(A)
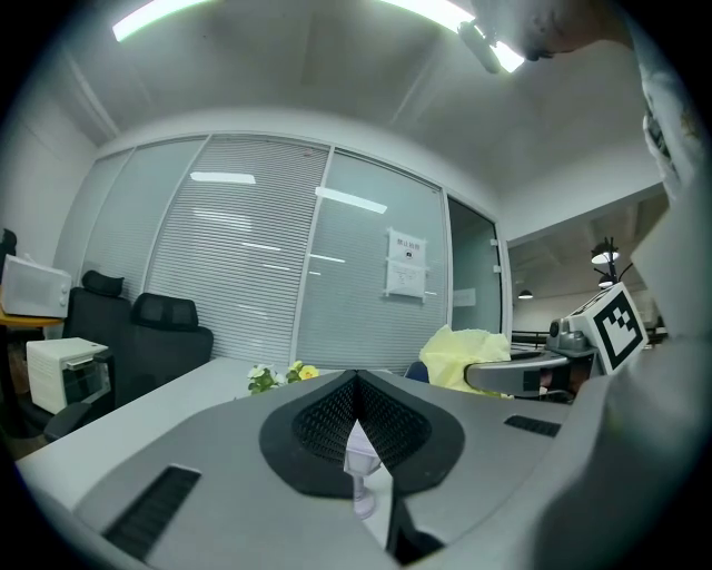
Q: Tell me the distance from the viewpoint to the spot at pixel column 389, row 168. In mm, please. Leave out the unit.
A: 1297
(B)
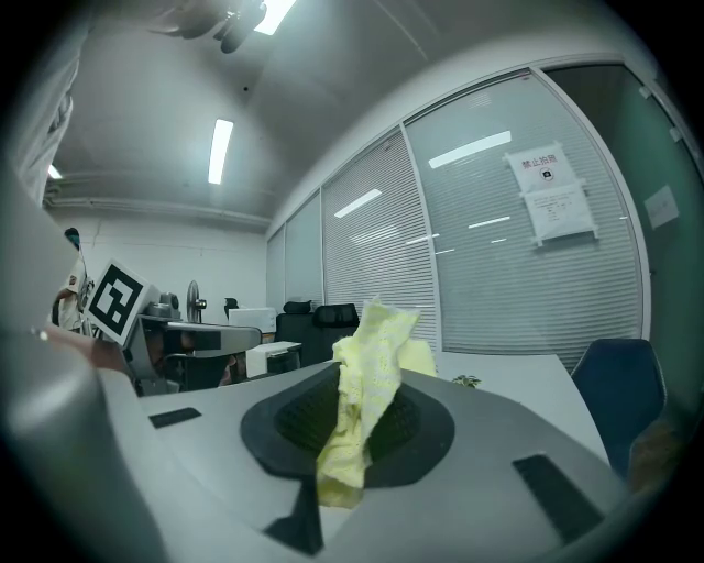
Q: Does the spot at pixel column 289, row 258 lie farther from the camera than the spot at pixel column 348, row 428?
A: Yes.
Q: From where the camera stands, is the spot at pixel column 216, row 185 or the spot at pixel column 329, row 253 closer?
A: spot at pixel column 329, row 253
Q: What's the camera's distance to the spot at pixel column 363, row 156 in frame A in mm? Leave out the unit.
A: 1226
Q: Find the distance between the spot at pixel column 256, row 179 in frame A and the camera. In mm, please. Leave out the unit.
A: 966
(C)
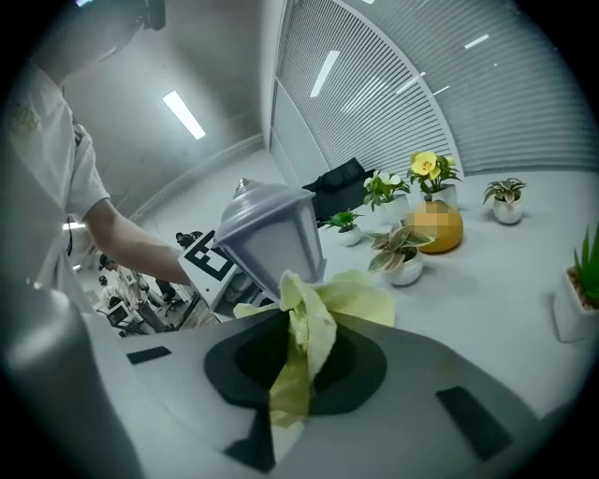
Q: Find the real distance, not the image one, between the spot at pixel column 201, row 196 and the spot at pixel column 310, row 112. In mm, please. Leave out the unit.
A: 3212
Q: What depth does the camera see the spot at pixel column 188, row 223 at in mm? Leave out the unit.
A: 3064
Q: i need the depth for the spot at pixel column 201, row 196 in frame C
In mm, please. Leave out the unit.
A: 3058
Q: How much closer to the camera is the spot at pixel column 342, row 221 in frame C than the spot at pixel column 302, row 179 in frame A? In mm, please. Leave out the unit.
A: 725
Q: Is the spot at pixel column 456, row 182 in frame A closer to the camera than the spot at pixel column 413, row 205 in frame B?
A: No.
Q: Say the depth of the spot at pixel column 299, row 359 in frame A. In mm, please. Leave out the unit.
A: 910
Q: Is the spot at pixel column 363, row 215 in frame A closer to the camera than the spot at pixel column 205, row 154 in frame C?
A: Yes.
